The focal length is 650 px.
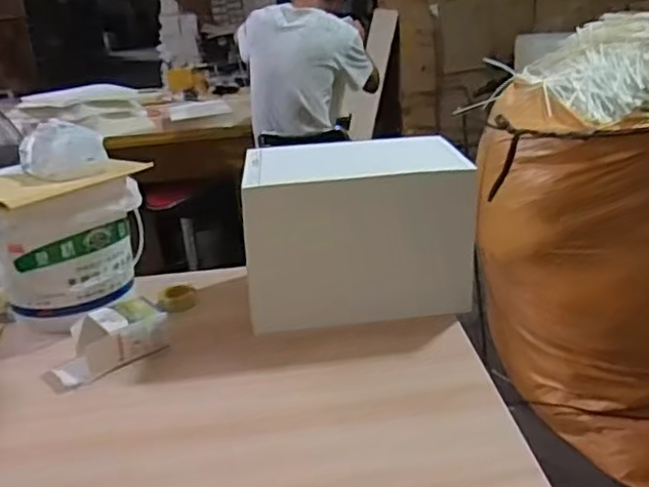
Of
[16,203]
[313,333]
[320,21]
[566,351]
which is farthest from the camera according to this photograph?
[320,21]

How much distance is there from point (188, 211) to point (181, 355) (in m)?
1.67

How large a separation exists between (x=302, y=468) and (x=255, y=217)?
41.4 centimetres

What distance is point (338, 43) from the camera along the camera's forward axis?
7.528 feet

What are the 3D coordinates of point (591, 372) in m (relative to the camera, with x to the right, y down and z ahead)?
(0.736, 0.356, 1.767)

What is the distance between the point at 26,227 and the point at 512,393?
153.9 cm

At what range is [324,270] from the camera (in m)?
1.07

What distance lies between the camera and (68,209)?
1.05 m

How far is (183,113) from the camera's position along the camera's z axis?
9.287 feet

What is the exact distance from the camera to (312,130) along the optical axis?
2339 millimetres

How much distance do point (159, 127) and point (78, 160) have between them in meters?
1.78

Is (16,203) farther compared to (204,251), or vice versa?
(204,251)

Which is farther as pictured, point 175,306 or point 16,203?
point 175,306

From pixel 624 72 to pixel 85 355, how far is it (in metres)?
1.43

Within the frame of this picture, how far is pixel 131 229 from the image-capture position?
3.934ft

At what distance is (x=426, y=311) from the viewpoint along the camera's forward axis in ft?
3.56

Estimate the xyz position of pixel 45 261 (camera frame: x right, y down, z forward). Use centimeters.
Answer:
(-44.8, 2.9, 107.7)

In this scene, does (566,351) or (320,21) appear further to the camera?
(320,21)

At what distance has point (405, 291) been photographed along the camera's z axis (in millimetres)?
1076

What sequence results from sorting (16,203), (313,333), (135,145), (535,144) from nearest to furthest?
(16,203) → (313,333) → (535,144) → (135,145)

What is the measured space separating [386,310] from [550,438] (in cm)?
104.5

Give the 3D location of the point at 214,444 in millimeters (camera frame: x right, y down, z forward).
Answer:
(-128, 236, 779)

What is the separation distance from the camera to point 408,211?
1.04m
